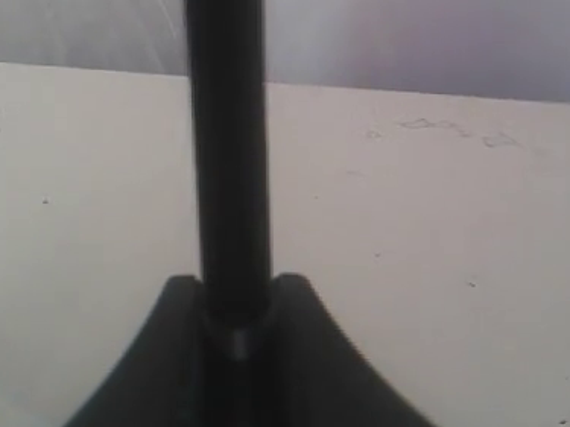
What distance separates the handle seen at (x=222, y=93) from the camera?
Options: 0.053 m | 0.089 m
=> 0.089 m
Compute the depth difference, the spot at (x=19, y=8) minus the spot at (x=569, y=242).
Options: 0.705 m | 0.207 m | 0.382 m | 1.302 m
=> 0.382 m
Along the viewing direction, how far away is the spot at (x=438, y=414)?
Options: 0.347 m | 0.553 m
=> 0.347 m
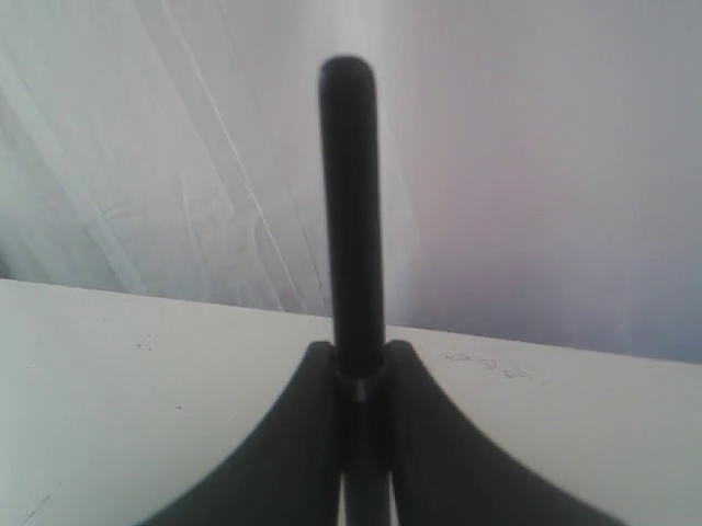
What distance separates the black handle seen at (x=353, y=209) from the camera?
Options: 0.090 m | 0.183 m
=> 0.090 m
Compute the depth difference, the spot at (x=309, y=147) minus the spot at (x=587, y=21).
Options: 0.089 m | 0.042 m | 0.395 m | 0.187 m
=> 0.187 m
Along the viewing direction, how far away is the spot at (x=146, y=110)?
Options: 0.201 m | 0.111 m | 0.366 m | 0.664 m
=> 0.664 m
